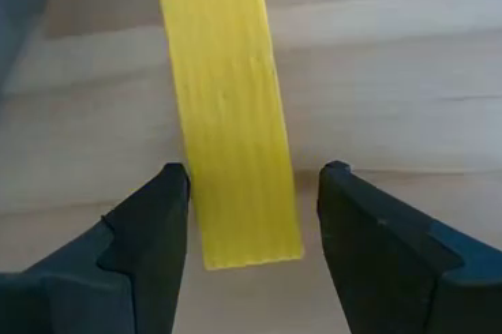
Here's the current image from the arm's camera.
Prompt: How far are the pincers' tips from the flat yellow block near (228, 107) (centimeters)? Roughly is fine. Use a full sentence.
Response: The flat yellow block near (228, 107) sits 2 cm from the gripper's fingertips.

